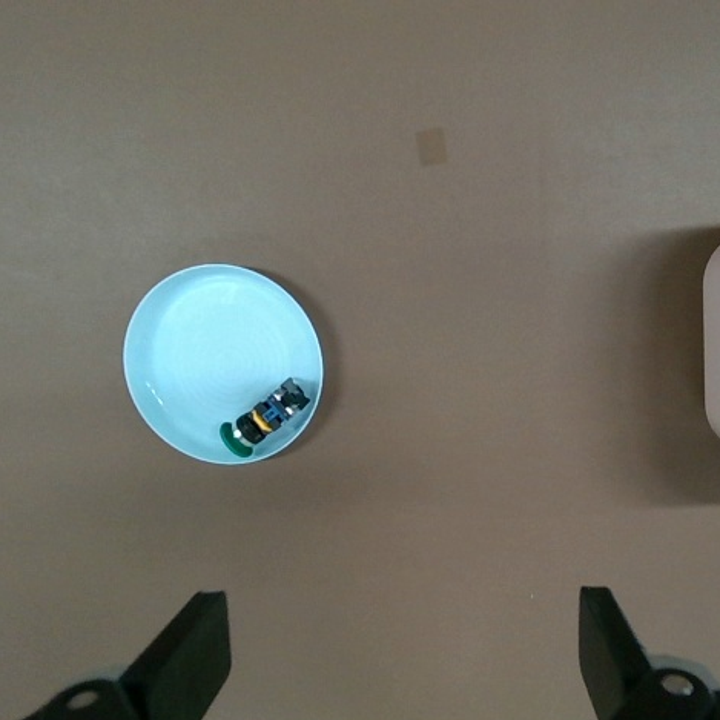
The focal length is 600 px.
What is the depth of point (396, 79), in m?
0.508
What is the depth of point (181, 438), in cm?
56.2
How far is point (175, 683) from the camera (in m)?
0.120
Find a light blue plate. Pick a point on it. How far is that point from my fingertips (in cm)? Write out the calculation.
Where the fingertips would meet: pixel (408, 599), depth: about 16.4 cm
Light blue plate: pixel (217, 333), depth: about 55.0 cm
Ahead = object depth - fingertip depth = 55.0 - 16.4 = 38.6 cm
Right of the fingertips: about -20.1 cm
Down from the fingertips: about -10.0 cm
Distance = sqrt(ahead^2 + right^2 + down^2) = sqrt(38.6^2 + (-20.1)^2 + (-10.0)^2) = 44.7 cm
